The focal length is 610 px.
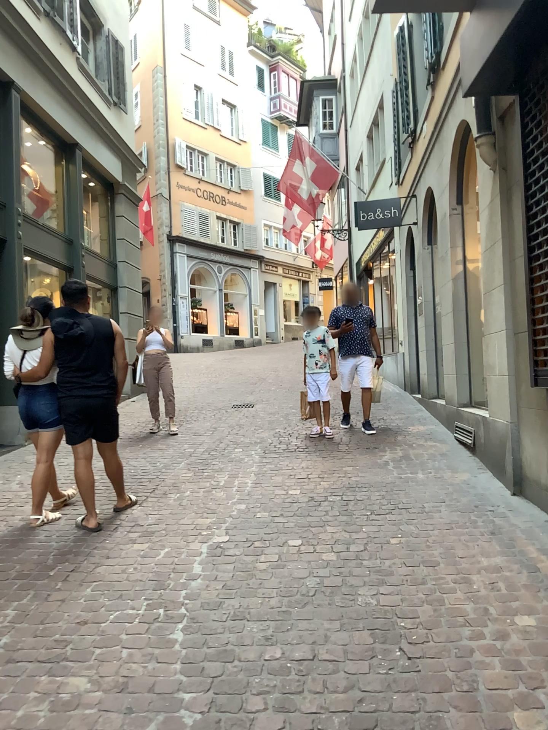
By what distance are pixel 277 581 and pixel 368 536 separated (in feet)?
2.52

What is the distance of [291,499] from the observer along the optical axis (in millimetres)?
4363

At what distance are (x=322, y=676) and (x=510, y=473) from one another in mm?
2578

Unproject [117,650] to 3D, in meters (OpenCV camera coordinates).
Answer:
(-0.62, 1.18, 2.44)

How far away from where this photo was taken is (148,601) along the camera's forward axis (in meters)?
2.85

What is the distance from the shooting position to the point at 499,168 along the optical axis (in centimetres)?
422

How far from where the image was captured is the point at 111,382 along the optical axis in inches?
160

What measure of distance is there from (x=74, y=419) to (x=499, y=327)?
3.02 meters

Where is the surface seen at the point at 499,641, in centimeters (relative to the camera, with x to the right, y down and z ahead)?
(88, 111, 236)

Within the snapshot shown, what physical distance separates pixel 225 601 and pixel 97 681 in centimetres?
72

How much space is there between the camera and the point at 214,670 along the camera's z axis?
227 cm

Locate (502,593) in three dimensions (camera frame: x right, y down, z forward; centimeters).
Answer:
(103, 106, 274)

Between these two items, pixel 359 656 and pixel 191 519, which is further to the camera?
pixel 191 519

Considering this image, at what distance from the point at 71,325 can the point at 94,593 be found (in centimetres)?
175

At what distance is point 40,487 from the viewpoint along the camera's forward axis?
13.9ft

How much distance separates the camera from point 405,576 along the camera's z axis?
2.98 metres

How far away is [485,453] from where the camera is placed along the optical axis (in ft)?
15.6

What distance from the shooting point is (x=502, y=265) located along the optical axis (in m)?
4.28

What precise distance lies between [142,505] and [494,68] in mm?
3708
